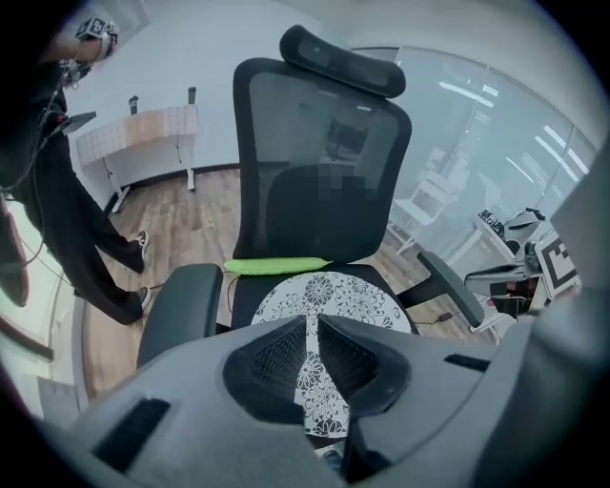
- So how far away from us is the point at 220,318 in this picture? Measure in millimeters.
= 636
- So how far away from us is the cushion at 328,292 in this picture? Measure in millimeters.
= 390
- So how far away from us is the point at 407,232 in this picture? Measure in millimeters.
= 1684
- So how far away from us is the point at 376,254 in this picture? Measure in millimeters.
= 1277
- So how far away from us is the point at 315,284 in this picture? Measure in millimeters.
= 400
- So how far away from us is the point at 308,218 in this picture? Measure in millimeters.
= 374
